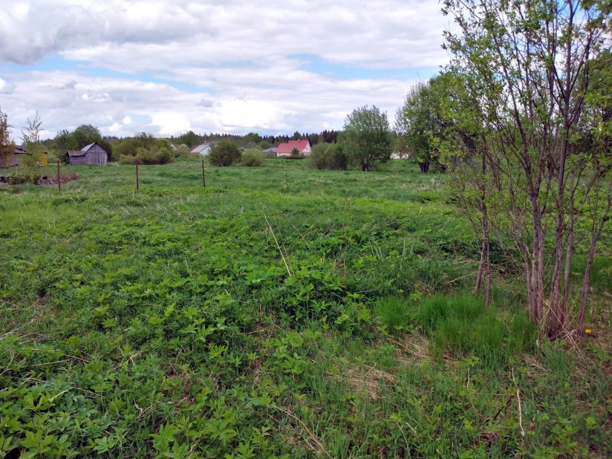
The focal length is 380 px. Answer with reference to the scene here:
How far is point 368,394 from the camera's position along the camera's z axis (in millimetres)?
3053

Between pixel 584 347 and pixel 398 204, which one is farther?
pixel 398 204

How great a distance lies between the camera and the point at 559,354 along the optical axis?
3408mm

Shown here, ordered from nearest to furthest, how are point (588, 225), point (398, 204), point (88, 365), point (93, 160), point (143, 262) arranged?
point (88, 365) < point (588, 225) < point (143, 262) < point (398, 204) < point (93, 160)

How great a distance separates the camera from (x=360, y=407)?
293cm

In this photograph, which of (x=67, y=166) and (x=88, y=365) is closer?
(x=88, y=365)

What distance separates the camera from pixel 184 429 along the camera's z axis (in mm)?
2637

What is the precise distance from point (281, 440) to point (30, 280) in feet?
14.4

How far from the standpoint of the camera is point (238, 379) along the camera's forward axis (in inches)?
129

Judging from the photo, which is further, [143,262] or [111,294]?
[143,262]

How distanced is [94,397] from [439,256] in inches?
200

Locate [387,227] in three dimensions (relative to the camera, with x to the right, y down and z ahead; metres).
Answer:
(1.61, -0.05, 7.54)

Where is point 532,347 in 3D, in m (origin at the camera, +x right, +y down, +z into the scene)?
(2.16, 1.12, 3.64)

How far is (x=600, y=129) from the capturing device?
9.78 ft

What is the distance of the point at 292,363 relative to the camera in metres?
3.39

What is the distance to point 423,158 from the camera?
5.59 metres

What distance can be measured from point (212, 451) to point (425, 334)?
245 centimetres

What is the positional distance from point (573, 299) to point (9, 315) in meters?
6.49

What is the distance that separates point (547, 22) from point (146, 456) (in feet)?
15.6

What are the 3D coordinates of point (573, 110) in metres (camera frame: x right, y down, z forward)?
(2.44, -1.09, 3.48)

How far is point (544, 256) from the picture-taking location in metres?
6.09

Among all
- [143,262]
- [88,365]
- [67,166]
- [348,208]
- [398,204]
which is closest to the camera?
[88,365]

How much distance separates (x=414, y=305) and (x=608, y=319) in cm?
203
